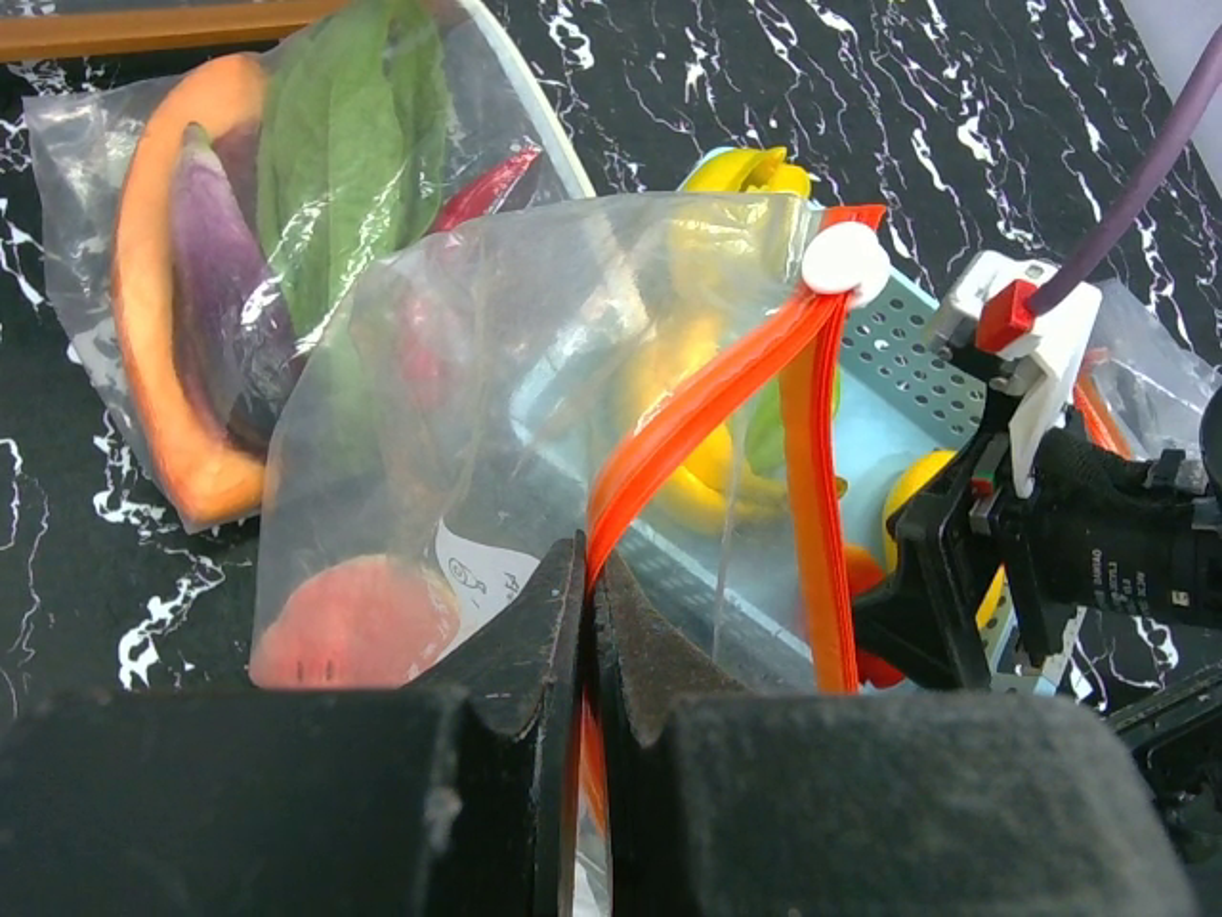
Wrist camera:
the purple aubergine located at (235, 344) real width:
0.044 metres
measured depth of the bag located at (222, 199):
0.342 metres
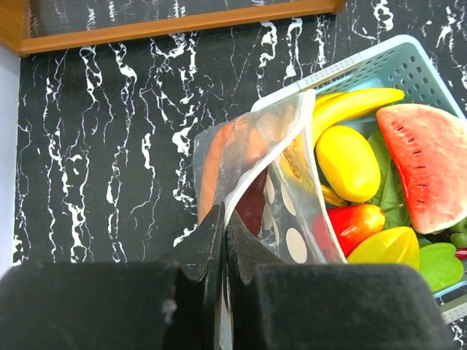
the mango located at (347, 162) real width:
0.059 metres
measured depth of the green leaf located at (390, 196):
0.327 metres
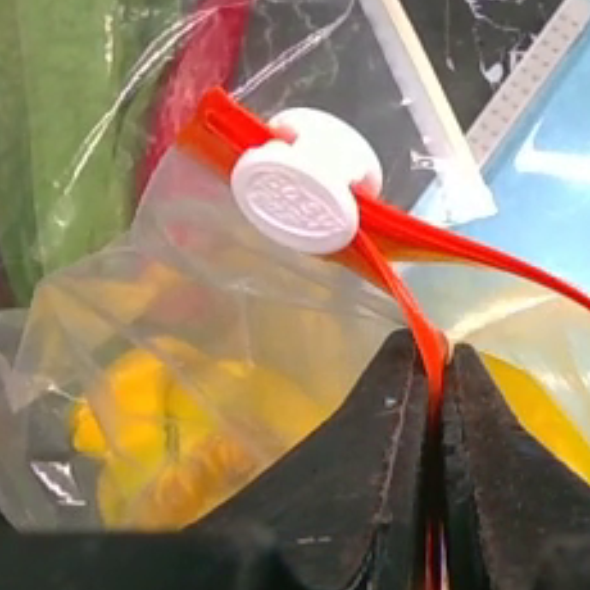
the white slider located at (291, 185) real width:
0.014 metres
measured depth of the white slider located at (291, 185):
0.117 metres
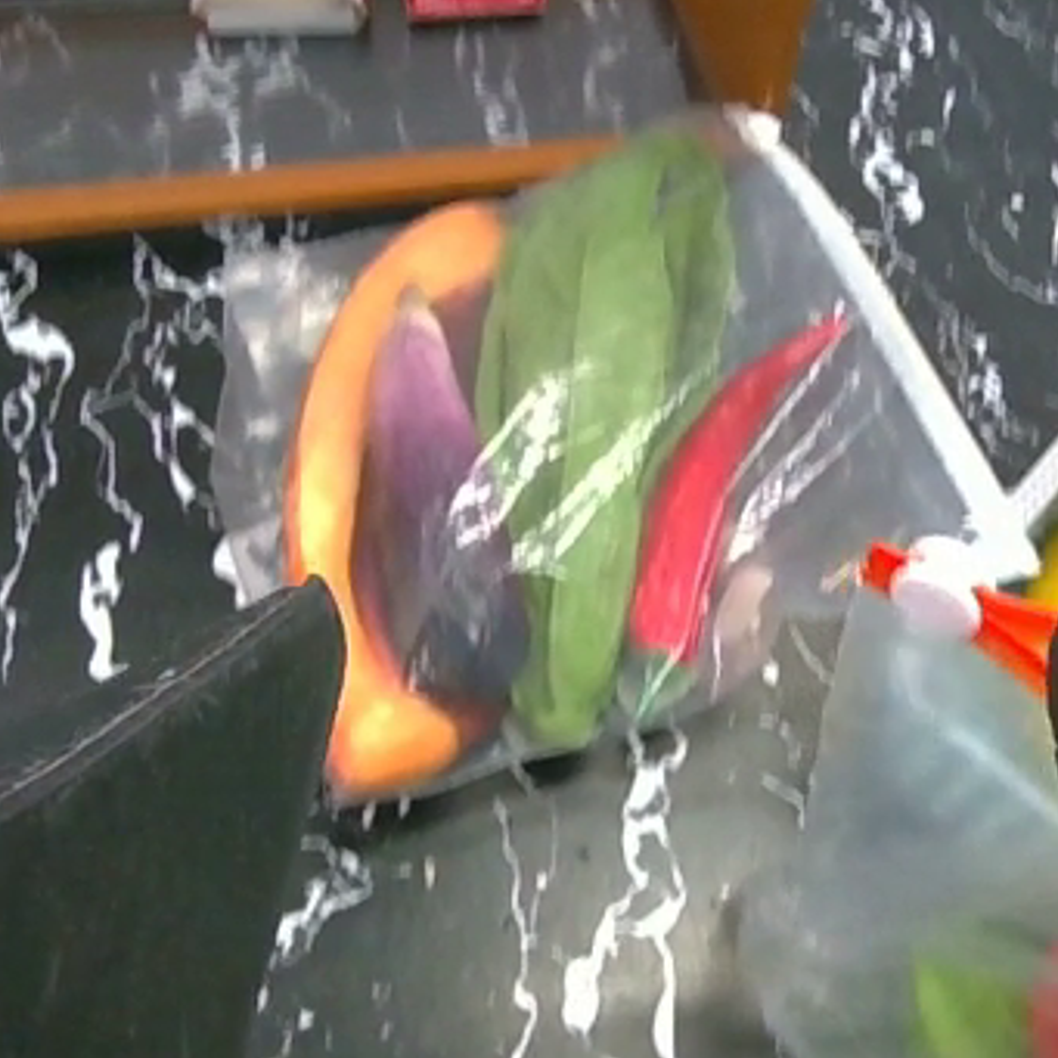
the bag located at (587, 429) real width:
0.266 metres
measured depth of the bag located at (587, 429):
0.428 metres
